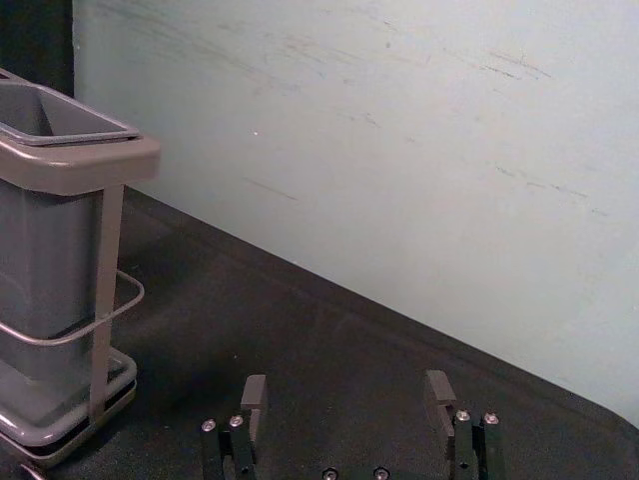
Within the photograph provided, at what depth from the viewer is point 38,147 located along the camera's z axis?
13.0cm

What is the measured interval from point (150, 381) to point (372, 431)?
15.8 cm

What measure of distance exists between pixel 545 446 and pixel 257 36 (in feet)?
2.235

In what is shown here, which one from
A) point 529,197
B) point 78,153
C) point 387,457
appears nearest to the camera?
point 78,153

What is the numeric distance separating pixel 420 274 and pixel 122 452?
0.585 meters

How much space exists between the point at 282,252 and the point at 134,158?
0.642 m

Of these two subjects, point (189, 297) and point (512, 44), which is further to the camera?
point (512, 44)

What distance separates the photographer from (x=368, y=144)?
2.184ft

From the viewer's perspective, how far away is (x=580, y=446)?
332mm

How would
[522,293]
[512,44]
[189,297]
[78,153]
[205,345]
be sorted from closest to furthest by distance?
[78,153], [205,345], [189,297], [512,44], [522,293]

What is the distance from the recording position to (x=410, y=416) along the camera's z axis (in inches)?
11.86

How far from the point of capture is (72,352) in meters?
0.183

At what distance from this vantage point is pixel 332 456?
0.256 meters

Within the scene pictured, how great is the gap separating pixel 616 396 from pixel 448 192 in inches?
18.49

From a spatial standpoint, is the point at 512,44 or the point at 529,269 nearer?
the point at 512,44

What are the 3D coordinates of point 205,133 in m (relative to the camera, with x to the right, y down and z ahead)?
(-0.218, -0.206, 0.752)

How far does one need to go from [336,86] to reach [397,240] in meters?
0.284

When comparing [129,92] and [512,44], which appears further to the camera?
[129,92]

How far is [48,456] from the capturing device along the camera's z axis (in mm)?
190

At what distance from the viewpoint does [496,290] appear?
683 mm

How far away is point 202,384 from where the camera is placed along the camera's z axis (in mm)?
268

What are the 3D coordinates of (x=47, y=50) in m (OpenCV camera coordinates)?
(-0.506, -0.355, 0.727)

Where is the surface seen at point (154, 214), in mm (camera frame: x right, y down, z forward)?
(-178, -29, 425)
